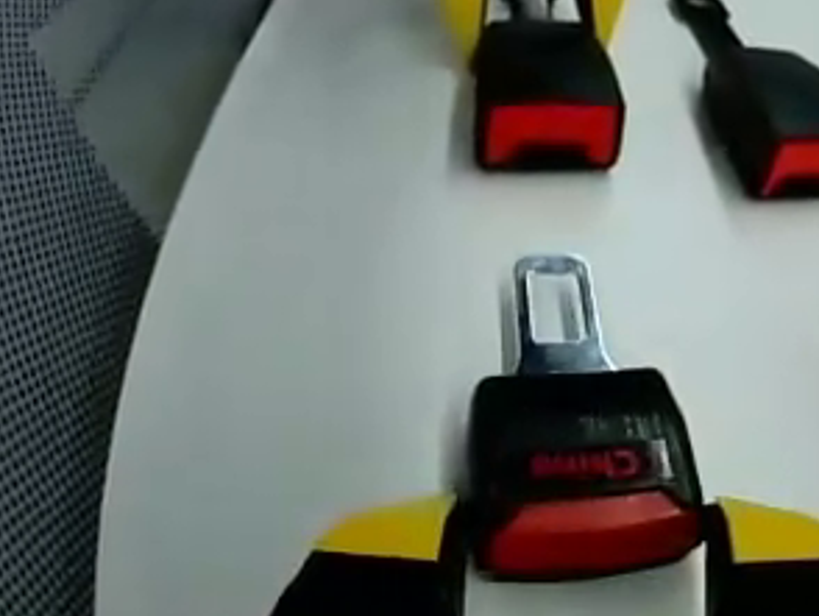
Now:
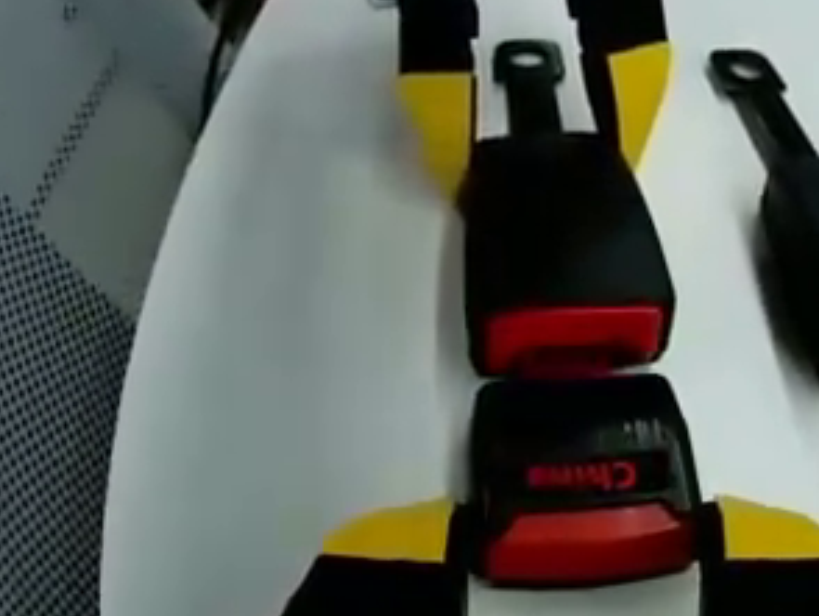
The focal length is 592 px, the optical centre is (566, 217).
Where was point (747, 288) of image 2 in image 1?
[692, 139]
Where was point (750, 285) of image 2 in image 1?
[694, 137]
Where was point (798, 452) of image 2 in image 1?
[731, 248]
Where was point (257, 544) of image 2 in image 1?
[283, 296]
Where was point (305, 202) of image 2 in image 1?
[343, 69]
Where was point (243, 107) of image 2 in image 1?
[290, 10]
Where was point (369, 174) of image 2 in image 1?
[396, 53]
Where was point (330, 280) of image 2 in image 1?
[362, 117]
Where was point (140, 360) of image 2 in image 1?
[193, 175]
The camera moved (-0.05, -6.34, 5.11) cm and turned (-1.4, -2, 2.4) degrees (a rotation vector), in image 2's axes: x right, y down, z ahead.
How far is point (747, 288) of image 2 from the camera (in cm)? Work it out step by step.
In image 1: (692, 139)
Lens distortion: small
Without the rotation = (692, 139) rotated by (1.4, 2, -2.4) degrees = (711, 118)
Disparity in y = 118 - 288 = -170 px
Pixels from centre = 118 - 217 = -99 px
Depth = (focal length * move down - pixels from centre * move ahead) / disparity = (592 * (-6.34) - (-99) * 5.11) / (-170) = (-3753.28 - (-505.89)) / (-170) = -3247.39 / (-170) = 19.1 cm
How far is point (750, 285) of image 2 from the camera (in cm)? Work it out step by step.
In image 1: (694, 137)
Lens distortion: small
Without the rotation = (694, 137) rotated by (1.4, 2, -2.4) degrees = (712, 116)
Disparity in y = 116 - 285 = -169 px
Pixels from centre = 116 - 217 = -101 px
Depth = (focal length * move down - pixels from centre * move ahead) / disparity = (592 * (-6.34) - (-101) * 5.11) / (-169) = (-3753.28 - (-516.11)) / (-169) = -3237.17 / (-169) = 19.2 cm
